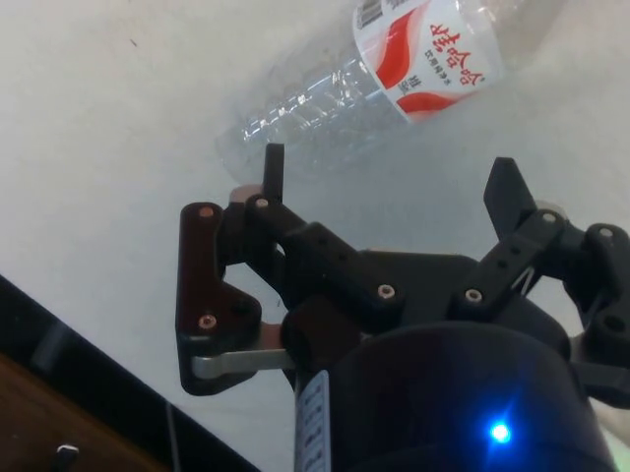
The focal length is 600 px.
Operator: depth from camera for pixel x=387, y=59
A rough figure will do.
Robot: 282 mm.
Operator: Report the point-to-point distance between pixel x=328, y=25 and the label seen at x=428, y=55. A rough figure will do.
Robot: 83 mm.
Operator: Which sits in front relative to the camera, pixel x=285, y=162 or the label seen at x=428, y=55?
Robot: The label seen at x=428, y=55.
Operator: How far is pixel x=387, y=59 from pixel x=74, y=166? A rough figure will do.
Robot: 263 mm.
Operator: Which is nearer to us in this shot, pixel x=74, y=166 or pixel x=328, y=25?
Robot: Pixel x=328, y=25.
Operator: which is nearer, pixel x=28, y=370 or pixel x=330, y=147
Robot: Pixel x=330, y=147.
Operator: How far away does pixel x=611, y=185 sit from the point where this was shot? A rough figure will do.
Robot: 386 mm.
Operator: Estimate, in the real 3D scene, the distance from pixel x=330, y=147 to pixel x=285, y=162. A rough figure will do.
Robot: 38 mm.
